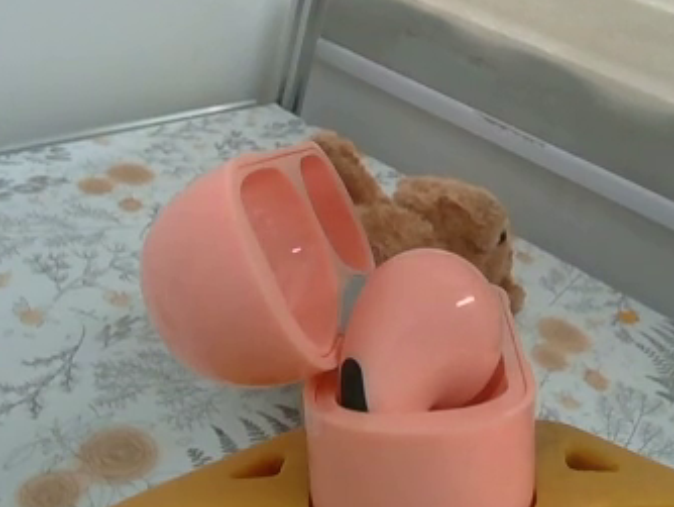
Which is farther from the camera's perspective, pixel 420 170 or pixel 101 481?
pixel 420 170

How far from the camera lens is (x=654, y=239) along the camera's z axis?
81.9 centimetres

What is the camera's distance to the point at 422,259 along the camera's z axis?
76mm

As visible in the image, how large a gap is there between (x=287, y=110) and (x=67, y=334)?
525mm

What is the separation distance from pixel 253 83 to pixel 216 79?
6.4 centimetres

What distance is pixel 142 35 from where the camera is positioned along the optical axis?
825 mm

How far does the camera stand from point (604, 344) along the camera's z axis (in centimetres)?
65.3

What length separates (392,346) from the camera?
0.233ft

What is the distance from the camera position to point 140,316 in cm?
55.6

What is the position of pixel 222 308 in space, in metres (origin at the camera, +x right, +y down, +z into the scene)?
(-0.010, 0.004, 0.070)

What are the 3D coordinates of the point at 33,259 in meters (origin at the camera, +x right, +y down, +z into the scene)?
(-0.213, 0.003, 0.584)

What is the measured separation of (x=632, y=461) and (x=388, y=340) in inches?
1.22

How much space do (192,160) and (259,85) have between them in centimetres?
25.7

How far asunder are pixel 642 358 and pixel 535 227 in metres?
0.277

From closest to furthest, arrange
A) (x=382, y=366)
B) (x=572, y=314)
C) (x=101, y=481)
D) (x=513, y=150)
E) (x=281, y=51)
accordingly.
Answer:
(x=382, y=366), (x=101, y=481), (x=572, y=314), (x=513, y=150), (x=281, y=51)

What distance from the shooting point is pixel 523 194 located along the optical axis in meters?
0.897

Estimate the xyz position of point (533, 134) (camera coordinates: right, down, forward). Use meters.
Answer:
(0.223, -0.135, 0.876)

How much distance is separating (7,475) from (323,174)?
0.386 metres

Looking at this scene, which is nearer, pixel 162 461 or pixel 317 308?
pixel 317 308

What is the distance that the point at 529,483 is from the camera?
0.240ft

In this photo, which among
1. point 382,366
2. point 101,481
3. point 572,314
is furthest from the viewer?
point 572,314

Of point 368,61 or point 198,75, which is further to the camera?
point 368,61

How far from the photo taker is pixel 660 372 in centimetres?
63.6
